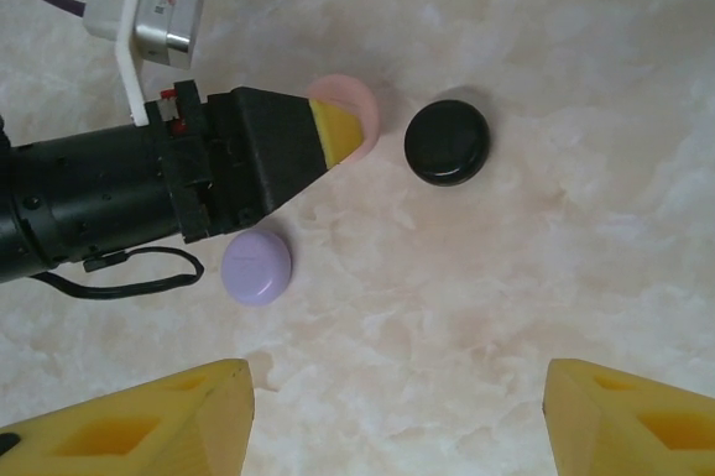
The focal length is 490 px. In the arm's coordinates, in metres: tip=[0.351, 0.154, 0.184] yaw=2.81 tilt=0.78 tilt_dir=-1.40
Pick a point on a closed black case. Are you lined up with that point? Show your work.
Closed black case: at (447, 141)
Where the gripper would land if it went straight down: (544, 335)
Gap right in the picture ≈ -0.042 m
Gap up in the picture ≈ 0.103 m
Picture right, in the arm's axes = (cos(yaw), sin(yaw)) = (cos(2.81), sin(2.81)) = (-0.946, 0.326)
Picture up, in the arm's axes = (-sin(yaw), cos(yaw)) = (-0.326, -0.946)
Move = gap right · picture right + gap up · picture up = -0.042 · (-0.946, 0.326) + 0.103 · (-0.326, -0.946) = (0.006, -0.111) m
New position = tip + move = (0.351, 0.154) + (0.006, -0.111) = (0.357, 0.043) m
Distance to move = √(0.006² + (-0.111)²) = 0.111 m
Lined up (within 0.02 m)? 0.111 ≥ 0.02, so no
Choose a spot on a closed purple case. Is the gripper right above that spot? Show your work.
Closed purple case: at (257, 266)
Where the gripper would land if it went straight down: (544, 335)
Gap right in the picture ≈ -0.168 m
Gap up in the picture ≈ 0.039 m
Picture right, in the arm's axes = (cos(yaw), sin(yaw)) = (cos(2.81), sin(2.81)) = (-0.946, 0.326)
Picture up, in the arm's axes = (-sin(yaw), cos(yaw)) = (-0.326, -0.946)
Move = gap right · picture right + gap up · picture up = -0.168 · (-0.946, 0.326) + 0.039 · (-0.326, -0.946) = (0.146, -0.092) m
New position = tip + move = (0.351, 0.154) + (0.146, -0.092) = (0.497, 0.062) m
Distance to move = √(0.146² + (-0.092)²) = 0.173 m
Lined up (within 0.02 m)? 0.173 ≥ 0.02, so no
